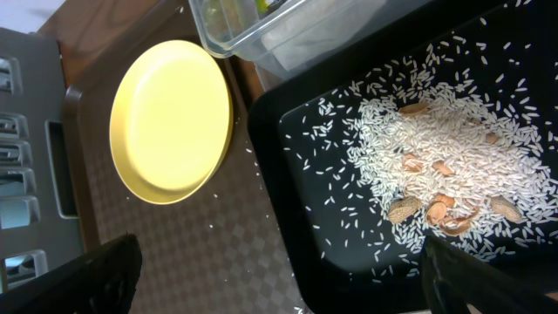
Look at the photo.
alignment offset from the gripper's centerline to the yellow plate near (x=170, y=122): left by 0.126 metres, then down by 0.031 metres
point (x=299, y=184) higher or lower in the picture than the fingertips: higher
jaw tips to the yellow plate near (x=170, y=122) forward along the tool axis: 0.245 metres
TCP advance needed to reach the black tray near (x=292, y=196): 0.146 metres
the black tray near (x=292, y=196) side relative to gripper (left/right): right
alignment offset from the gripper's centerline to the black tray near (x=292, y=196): right by 0.014 metres, then down by 0.069 metres
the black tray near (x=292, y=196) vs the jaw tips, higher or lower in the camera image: higher
